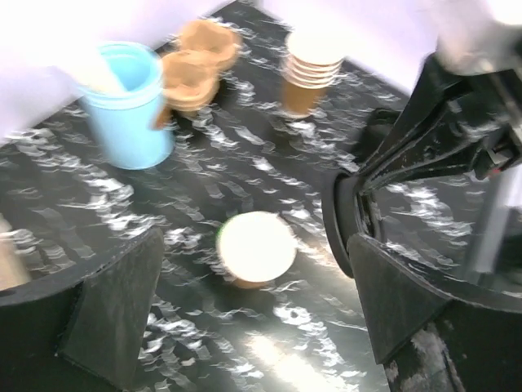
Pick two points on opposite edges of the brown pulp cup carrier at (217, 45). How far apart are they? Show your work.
Physical span ≈ 11.5 cm
Endpoints: (184, 26), (236, 57)
Span in pixels = √((236 − 184)² + (57 − 26)²) = 61 px
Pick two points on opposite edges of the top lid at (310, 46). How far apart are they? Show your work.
Physical span ≈ 9.4 cm
Endpoints: (287, 46), (343, 46)
Span in pixels = 343 − 287 = 56 px
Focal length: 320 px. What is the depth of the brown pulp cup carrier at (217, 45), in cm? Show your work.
Distance from the camera = focal length × physical span ÷ span in pixels = 320 × 11.5 ÷ 61 = 60.3 cm
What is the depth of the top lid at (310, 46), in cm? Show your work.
Distance from the camera = focal length × physical span ÷ span in pixels = 320 × 9.4 ÷ 56 = 53.7 cm
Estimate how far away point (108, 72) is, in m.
0.374
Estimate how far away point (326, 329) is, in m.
0.440
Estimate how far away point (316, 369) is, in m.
0.414
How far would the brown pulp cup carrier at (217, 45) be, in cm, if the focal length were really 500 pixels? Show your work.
Distance from the camera = focal length × physical span ÷ span in pixels = 500 × 11.5 ÷ 61 = 94.3 cm
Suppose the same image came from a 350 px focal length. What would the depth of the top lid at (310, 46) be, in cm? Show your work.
Distance from the camera = focal length × physical span ÷ span in pixels = 350 × 9.4 ÷ 56 = 58.8 cm
